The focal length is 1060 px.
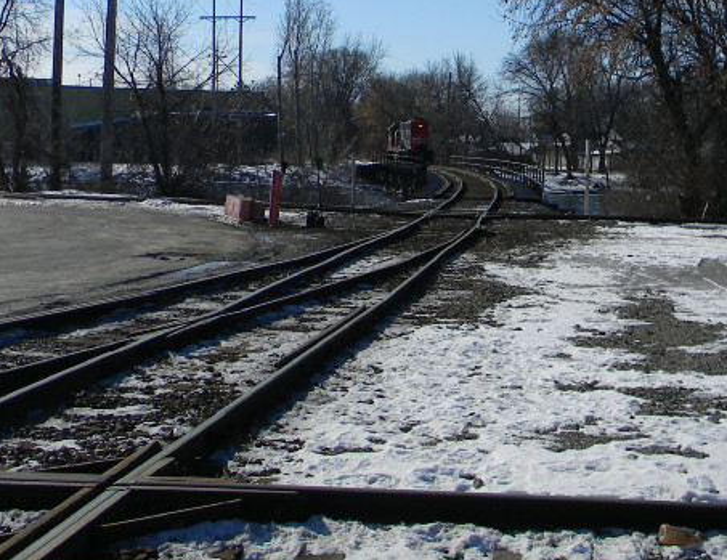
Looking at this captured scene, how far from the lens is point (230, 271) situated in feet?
50.2

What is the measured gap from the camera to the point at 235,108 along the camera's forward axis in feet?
201

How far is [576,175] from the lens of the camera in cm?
7666

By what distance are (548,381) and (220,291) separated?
6304mm

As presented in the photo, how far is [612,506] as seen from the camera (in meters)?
4.94

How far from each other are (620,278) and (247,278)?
5.16 meters

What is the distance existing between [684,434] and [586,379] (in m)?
1.63

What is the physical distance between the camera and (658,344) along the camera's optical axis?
969 centimetres

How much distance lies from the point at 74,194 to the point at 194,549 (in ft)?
101

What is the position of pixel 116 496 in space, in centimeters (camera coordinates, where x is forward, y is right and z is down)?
(508, -113, 98)

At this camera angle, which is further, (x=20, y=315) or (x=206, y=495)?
(x=20, y=315)

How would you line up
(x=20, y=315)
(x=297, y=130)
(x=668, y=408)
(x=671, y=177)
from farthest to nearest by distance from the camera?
(x=297, y=130)
(x=671, y=177)
(x=20, y=315)
(x=668, y=408)

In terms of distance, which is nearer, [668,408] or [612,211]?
[668,408]

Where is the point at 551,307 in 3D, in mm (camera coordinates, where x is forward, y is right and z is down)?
(11973, 2126, 298)

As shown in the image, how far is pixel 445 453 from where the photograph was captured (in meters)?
6.05

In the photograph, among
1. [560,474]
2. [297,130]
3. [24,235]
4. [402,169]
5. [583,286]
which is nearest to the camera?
[560,474]

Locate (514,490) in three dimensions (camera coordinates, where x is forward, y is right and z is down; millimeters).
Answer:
(5353, 754, 1032)

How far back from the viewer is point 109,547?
4729 mm

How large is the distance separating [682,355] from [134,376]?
15.0 feet

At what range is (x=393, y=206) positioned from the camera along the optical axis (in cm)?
3268

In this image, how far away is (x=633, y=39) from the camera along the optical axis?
116ft

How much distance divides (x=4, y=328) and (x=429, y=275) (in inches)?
245
